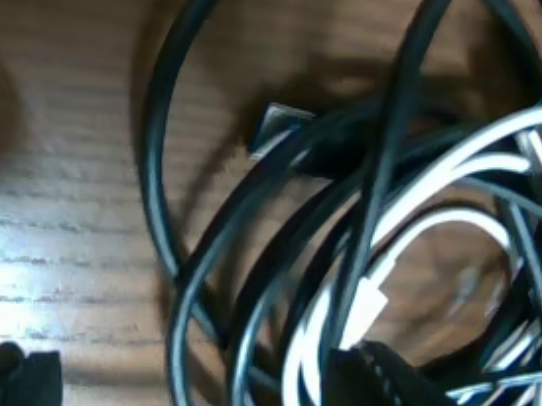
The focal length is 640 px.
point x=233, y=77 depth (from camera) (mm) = 130
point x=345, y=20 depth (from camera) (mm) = 138
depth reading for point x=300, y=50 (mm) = 136
